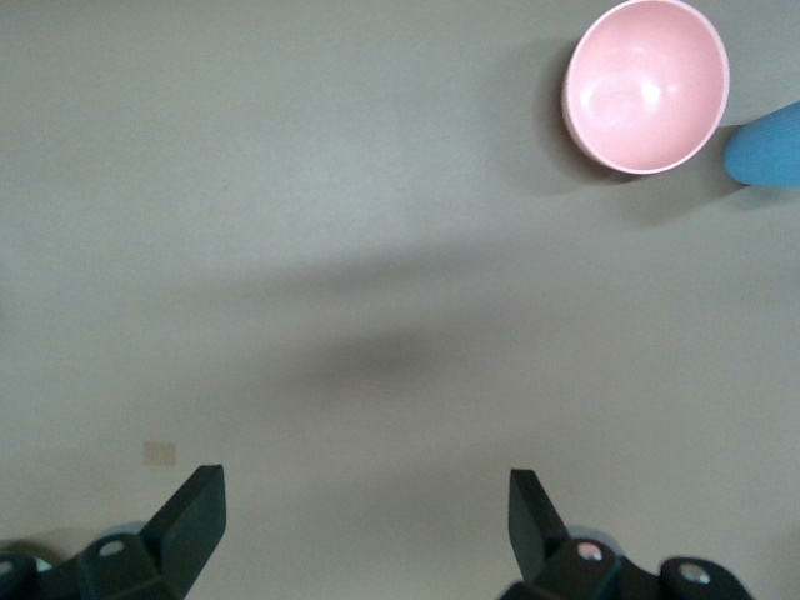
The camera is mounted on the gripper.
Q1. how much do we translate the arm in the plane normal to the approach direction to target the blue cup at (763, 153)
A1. right by 12.6 inches; up by 6.2 inches

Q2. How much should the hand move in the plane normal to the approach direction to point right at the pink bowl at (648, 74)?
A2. right by 9.0 inches; up by 9.0 inches

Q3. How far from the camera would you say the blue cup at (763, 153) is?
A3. 16.0 inches

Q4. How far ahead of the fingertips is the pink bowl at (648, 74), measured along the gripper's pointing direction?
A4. 11.2 inches

